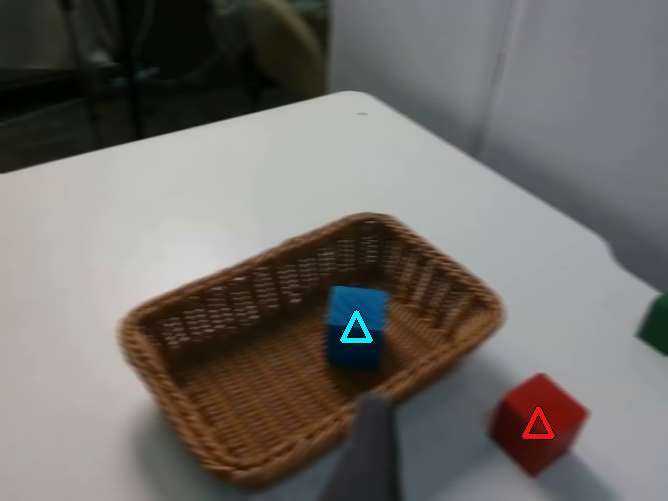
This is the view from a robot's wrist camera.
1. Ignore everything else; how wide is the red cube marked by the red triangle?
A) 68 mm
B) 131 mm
A
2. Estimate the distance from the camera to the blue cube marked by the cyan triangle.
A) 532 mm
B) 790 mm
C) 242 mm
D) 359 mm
A
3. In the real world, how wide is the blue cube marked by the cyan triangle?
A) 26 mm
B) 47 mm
B
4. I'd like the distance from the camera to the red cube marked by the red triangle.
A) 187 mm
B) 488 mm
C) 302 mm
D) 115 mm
B
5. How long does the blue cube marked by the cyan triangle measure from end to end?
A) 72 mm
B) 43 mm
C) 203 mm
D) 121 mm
A
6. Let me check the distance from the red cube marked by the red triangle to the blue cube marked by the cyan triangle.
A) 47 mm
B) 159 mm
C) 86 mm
B
